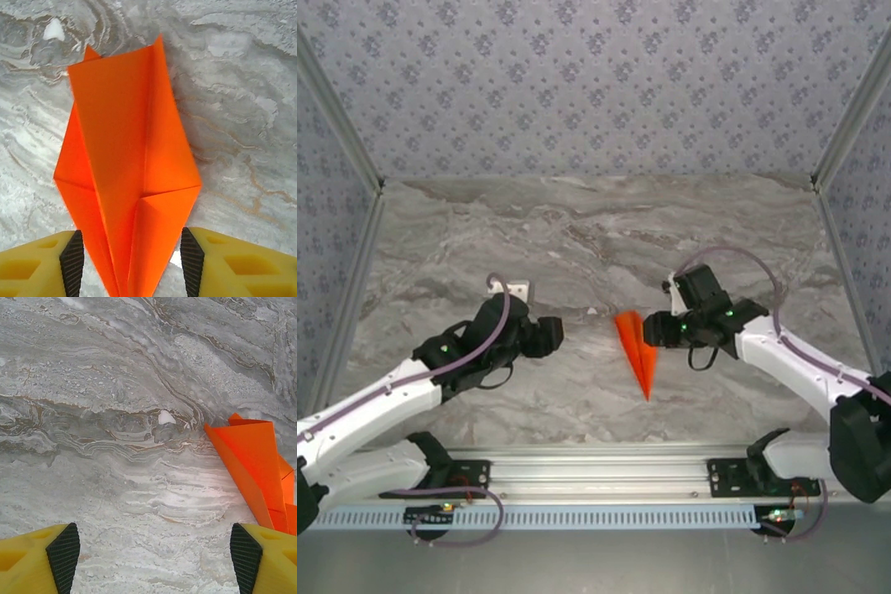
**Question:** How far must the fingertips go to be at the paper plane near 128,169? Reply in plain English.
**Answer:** The distance separating the paper plane near 128,169 from the fingertips is 6.9 cm.

